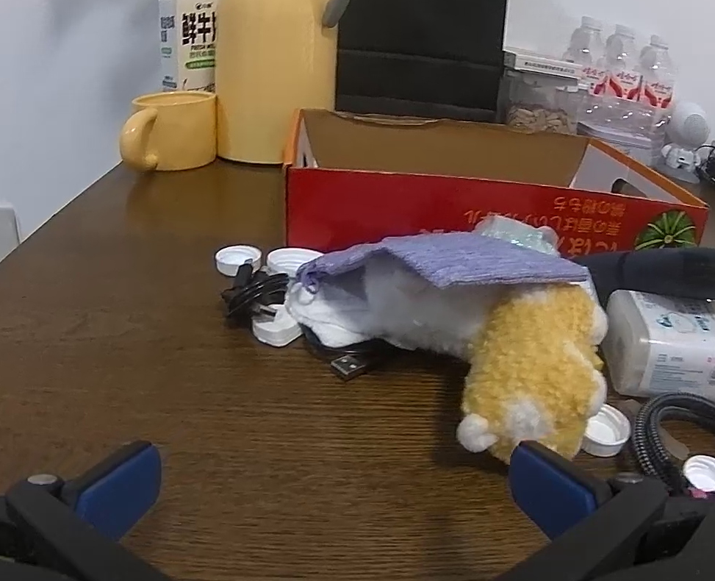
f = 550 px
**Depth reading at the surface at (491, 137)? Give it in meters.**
roughly 0.557 metres

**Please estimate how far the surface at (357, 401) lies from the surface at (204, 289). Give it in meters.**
roughly 0.139 metres

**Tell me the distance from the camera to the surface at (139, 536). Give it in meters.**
roughly 0.174 metres

